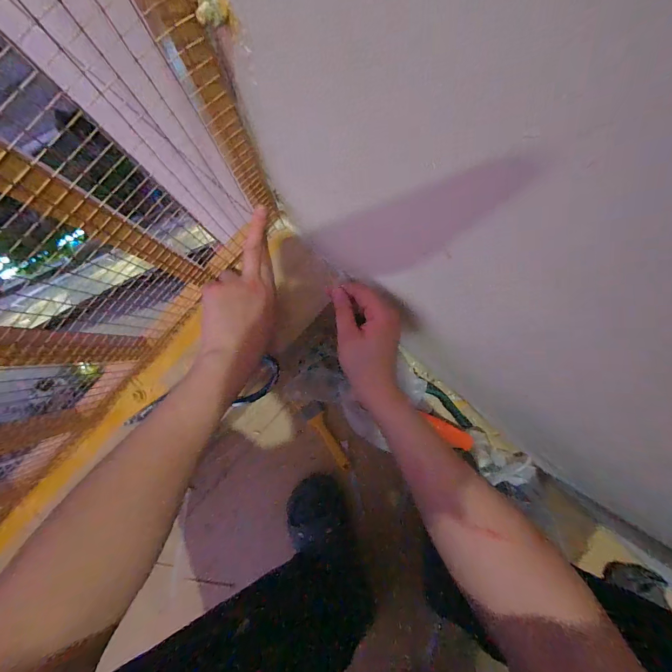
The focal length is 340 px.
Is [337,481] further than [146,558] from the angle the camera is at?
Yes

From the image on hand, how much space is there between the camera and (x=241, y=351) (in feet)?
1.183

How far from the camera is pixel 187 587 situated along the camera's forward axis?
23.98 inches

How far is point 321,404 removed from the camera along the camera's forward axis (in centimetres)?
62.7

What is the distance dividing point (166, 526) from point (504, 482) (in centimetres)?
56.3

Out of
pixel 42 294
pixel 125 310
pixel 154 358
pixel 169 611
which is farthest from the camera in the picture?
pixel 169 611

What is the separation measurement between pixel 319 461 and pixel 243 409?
0.579ft

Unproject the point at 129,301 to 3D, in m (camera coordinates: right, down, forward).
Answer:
(-0.202, -0.034, 0.331)

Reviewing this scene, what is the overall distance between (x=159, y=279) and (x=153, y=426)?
0.482ft

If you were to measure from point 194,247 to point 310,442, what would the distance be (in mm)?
420

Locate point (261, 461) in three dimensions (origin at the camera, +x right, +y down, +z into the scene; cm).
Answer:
(-14.3, 24.2, 65.3)

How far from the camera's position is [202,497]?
63.6 cm

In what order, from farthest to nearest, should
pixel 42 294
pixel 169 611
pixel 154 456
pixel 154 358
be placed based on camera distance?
pixel 169 611
pixel 154 358
pixel 154 456
pixel 42 294

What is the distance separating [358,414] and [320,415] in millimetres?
72

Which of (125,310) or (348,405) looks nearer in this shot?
(125,310)

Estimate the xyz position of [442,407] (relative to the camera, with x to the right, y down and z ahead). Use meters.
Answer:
(0.201, 0.134, 0.636)

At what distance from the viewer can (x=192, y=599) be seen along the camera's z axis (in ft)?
1.991

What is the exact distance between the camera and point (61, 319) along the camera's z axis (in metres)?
0.276

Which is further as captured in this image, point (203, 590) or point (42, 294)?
point (203, 590)

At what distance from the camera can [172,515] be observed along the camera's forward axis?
285mm

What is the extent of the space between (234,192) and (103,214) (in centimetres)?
14.3

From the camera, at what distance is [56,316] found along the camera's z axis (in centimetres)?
27.0

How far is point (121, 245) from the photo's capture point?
0.872ft
